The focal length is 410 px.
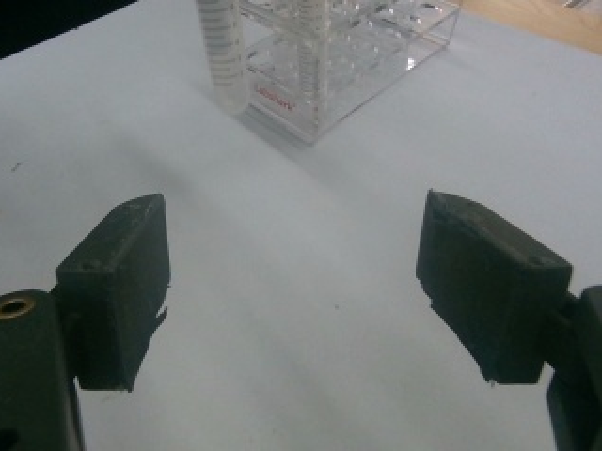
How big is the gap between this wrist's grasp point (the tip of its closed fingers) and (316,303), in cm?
9.5

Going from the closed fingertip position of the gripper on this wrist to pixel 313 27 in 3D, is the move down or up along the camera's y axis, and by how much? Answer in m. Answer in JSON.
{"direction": "up", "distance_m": 0.113}

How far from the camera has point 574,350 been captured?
0.07m

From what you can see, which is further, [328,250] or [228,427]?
[328,250]

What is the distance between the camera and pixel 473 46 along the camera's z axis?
33.0 centimetres

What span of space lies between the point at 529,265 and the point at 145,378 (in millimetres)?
165

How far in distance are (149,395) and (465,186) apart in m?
0.20

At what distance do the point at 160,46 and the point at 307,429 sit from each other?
12.82 inches

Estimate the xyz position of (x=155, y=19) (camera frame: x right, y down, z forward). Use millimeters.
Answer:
(-139, -196, 376)

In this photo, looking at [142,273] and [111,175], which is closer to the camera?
[142,273]

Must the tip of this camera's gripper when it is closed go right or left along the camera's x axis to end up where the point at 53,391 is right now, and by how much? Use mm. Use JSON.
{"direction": "left", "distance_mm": 31}

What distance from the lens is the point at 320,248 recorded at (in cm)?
22.1

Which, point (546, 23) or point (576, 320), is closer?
point (576, 320)

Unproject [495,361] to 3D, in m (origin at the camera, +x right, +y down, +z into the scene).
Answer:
(0.037, 0.026, 0.081)

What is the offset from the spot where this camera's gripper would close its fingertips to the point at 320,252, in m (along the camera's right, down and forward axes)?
(0.011, 0.008, 0.106)

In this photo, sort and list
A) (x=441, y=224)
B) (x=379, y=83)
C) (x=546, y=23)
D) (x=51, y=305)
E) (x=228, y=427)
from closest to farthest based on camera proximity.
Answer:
(x=51, y=305)
(x=441, y=224)
(x=228, y=427)
(x=379, y=83)
(x=546, y=23)

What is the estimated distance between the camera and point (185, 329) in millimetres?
194

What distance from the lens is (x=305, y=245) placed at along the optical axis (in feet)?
0.73

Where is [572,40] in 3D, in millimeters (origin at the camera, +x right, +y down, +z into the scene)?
(231, -159, 369)

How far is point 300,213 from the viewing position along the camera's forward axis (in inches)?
9.27

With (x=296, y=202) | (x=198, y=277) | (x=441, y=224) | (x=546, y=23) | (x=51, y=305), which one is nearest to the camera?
(x=51, y=305)

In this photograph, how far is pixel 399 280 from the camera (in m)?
0.21

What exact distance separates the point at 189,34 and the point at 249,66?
0.12 m

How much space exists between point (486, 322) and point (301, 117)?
0.20 meters

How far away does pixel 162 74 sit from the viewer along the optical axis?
322 mm

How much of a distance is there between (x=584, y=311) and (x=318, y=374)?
0.420ft

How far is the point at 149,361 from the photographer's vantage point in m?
0.18
